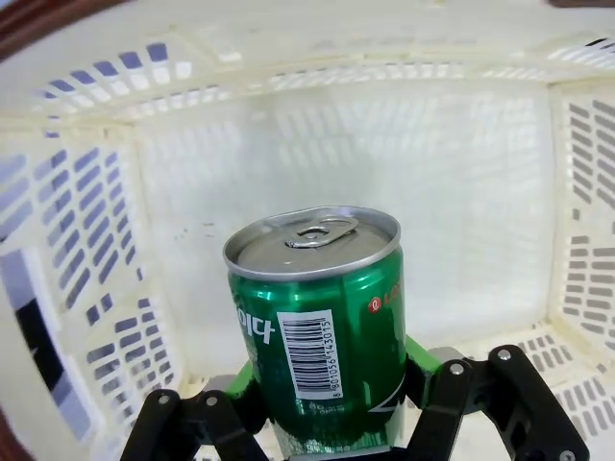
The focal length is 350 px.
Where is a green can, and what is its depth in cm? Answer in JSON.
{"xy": [317, 276], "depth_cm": 8.6}
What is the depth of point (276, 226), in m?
0.121
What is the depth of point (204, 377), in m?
0.300
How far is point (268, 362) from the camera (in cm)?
9.7
